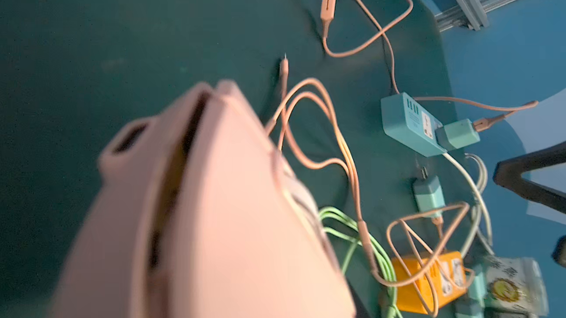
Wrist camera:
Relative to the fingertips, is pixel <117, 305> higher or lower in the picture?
lower

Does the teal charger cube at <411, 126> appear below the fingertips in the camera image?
no

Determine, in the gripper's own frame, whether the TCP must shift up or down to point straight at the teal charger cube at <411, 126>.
down

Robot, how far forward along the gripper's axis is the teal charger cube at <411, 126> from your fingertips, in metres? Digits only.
0.261

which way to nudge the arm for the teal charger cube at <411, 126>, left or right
right

